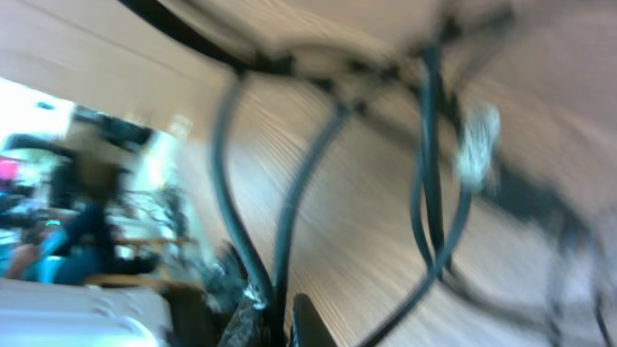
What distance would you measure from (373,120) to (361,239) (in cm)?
14.3

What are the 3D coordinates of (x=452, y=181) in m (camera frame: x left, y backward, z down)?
(-0.138, -0.359, 0.008)

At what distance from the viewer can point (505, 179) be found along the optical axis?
1.067ft

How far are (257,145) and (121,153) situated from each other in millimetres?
3390

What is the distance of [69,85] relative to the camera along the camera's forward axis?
0.710 meters

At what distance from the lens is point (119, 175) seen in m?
3.493

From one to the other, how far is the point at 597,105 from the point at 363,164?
0.222 metres

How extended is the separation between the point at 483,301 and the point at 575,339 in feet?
0.211

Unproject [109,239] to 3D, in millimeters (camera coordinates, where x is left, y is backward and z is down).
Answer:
(997, -1769, 327)

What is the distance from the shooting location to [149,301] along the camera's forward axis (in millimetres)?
359

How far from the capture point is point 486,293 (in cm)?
31.4

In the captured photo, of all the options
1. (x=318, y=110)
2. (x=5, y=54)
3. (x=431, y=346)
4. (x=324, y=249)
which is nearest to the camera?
(x=431, y=346)

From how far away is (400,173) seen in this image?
402mm

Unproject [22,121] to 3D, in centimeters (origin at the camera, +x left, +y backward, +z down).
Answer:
(227.8, -277.2, -41.4)

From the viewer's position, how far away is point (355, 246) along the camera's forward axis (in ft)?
1.387

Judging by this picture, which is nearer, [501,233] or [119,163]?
[501,233]

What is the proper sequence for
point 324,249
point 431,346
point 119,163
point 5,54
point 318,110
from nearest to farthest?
point 431,346 → point 324,249 → point 318,110 → point 5,54 → point 119,163

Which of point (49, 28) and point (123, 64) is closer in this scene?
point (49, 28)

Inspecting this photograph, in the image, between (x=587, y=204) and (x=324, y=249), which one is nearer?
(x=587, y=204)

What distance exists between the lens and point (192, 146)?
80.4 cm

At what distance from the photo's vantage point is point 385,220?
40.1 centimetres

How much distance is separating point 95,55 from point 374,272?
680mm

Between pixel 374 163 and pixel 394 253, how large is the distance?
10.7 centimetres
